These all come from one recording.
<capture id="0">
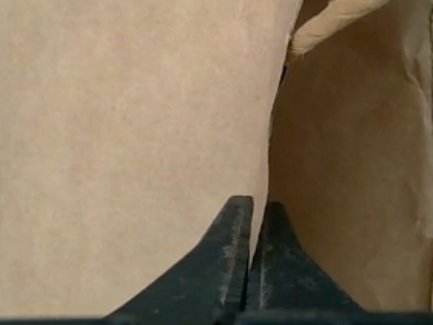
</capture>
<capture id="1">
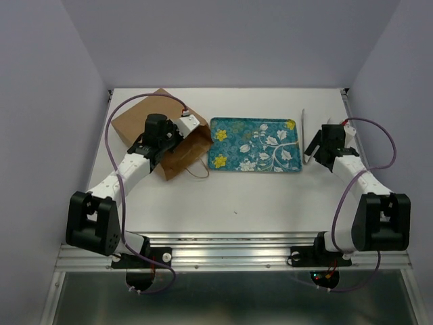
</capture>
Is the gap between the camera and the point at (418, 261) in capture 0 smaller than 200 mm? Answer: No
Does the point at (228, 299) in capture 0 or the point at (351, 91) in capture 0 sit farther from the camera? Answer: The point at (351, 91) in capture 0
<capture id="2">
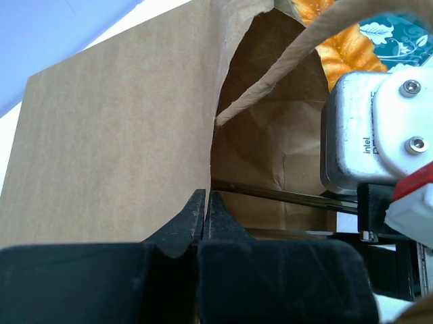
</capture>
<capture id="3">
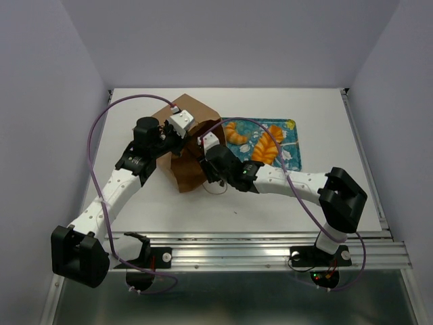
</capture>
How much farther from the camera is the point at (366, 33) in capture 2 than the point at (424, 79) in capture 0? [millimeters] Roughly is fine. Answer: 172 mm
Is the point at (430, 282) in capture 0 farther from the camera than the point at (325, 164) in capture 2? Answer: Yes
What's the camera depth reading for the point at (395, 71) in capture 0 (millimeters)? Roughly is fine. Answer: ~237 mm
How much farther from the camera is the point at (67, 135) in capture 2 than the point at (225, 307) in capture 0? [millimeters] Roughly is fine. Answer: 133 mm
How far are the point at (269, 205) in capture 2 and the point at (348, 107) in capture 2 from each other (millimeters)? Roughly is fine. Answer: ~198 mm
